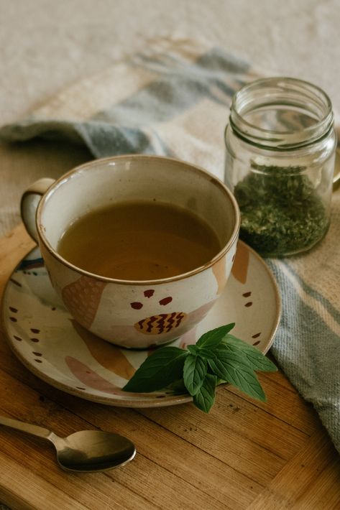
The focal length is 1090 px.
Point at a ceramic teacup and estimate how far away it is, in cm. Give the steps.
Location: (123, 294)
Endpoints: (41, 180), (211, 305)
Size in pixels = sqrt((211 - 41)^2 + (305 - 180)^2) = 211 px
Actual size ≈ 10.9 cm
Depth = focal length * actual size / size in pixels = 1090 * 10.9 / 211 = 56.3 cm
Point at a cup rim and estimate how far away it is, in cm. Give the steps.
Location: (130, 158)
Endpoints: (37, 217), (239, 221)
Size in pixels = sqrt((239 - 37)^2 + (221 - 217)^2) = 202 px
Actual size ≈ 10.6 cm
Depth = focal length * actual size / size in pixels = 1090 * 10.6 / 202 = 57.2 cm
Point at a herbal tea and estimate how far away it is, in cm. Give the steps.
Location: (139, 241)
Endpoints: (59, 243), (217, 240)
Size in pixels = sqrt((217 - 59)^2 + (243 - 240)^2) = 158 px
Actual size ≈ 8.7 cm
Depth = focal length * actual size / size in pixels = 1090 * 8.7 / 158 = 60.0 cm
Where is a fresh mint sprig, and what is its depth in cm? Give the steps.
Location: (203, 368)
Endpoints: (129, 381), (271, 362)
Size in pixels = sqrt((271 - 129)^2 + (381 - 362)^2) = 143 px
Actual size ≈ 7.1 cm
Depth = focal length * actual size / size in pixels = 1090 * 7.1 / 143 = 54.1 cm
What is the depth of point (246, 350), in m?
0.544
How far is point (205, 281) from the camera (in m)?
0.538
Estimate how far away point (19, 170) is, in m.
0.744
